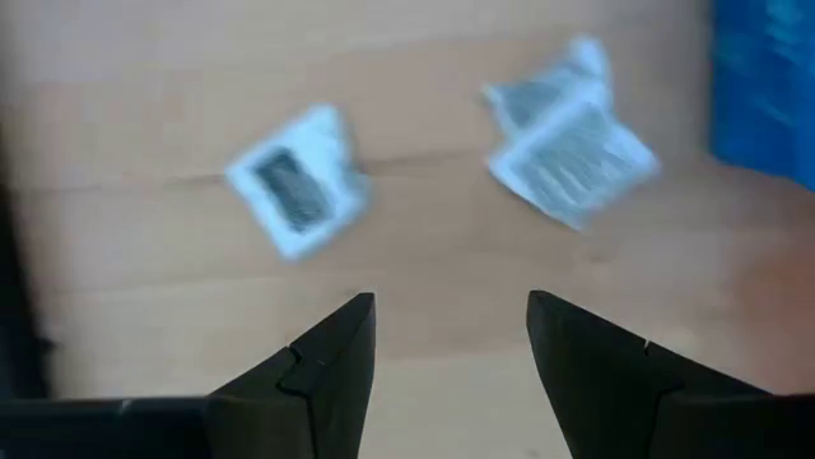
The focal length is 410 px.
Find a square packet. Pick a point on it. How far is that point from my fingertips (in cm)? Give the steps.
Where the fingertips would meet: at (449, 305), depth ≈ 11.0 cm
Square packet: at (301, 185), depth ≈ 18.0 cm
Ahead = object depth − fingertip depth = 18.0 − 11.0 = 7.0 cm
Right of the fingertips ≈ -5.8 cm
Down from the fingertips ≈ -4.0 cm
Distance = √(ahead² + right² + down²) = √(7.0² + (-5.8)² + (-4.0)²) = 9.9 cm
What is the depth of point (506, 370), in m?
0.196
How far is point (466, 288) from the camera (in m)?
0.191
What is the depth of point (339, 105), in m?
0.180
